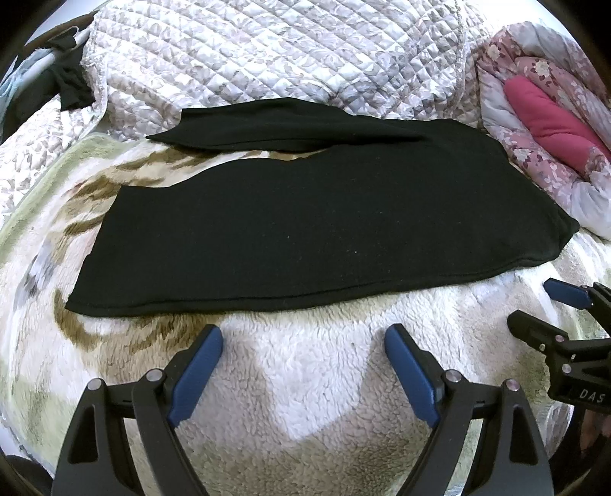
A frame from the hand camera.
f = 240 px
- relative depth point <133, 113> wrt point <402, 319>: 17 cm
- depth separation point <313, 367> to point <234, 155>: 14 cm
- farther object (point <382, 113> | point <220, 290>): Point <382, 113>
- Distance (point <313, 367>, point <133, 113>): 50 cm
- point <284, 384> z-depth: 10 cm
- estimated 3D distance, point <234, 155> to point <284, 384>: 24 cm
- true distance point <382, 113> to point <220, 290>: 44 cm
